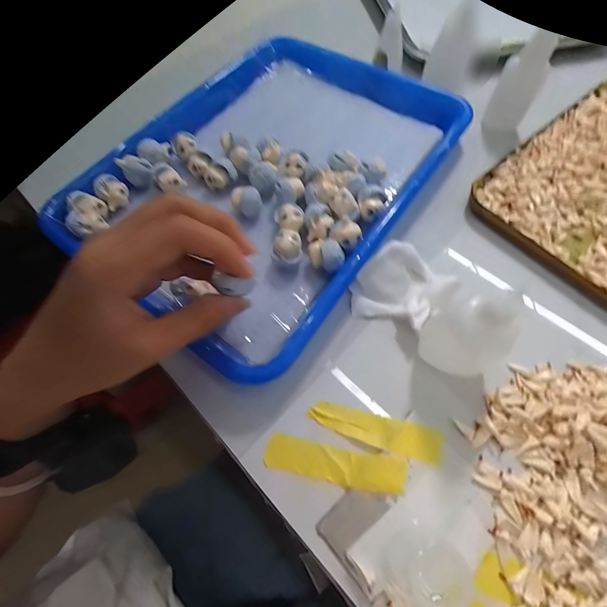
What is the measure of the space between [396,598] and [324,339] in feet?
0.48

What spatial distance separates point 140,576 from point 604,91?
0.63 meters

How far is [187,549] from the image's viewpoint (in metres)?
0.30

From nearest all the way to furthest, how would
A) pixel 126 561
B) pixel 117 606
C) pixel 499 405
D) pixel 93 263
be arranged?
pixel 93 263
pixel 499 405
pixel 117 606
pixel 126 561

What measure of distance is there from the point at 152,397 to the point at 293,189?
0.624 ft

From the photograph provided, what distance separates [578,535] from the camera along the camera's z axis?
0.17 metres

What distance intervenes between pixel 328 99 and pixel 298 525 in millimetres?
379

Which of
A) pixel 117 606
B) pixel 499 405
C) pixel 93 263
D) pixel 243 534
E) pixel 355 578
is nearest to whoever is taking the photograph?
pixel 93 263

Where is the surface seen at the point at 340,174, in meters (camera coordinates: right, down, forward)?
(0.031, -0.110, 0.270)

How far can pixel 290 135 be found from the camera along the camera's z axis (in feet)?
0.99

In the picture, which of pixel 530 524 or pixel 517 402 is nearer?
pixel 530 524

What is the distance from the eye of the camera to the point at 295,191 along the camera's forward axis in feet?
0.85

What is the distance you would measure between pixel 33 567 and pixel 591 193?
1.997ft

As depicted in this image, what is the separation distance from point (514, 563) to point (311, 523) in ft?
0.35

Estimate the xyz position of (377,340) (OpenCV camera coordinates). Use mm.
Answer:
(56, 28, 240)

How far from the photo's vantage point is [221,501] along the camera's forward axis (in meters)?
0.34

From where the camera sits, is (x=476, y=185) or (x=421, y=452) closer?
(x=421, y=452)

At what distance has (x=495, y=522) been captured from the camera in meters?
0.17

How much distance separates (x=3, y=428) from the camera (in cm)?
17.1

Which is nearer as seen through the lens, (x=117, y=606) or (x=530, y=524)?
(x=530, y=524)

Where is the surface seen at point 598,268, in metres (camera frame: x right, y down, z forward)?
(0.221, -0.027, 0.237)

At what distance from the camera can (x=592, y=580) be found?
163 millimetres

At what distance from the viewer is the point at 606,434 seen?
184 millimetres
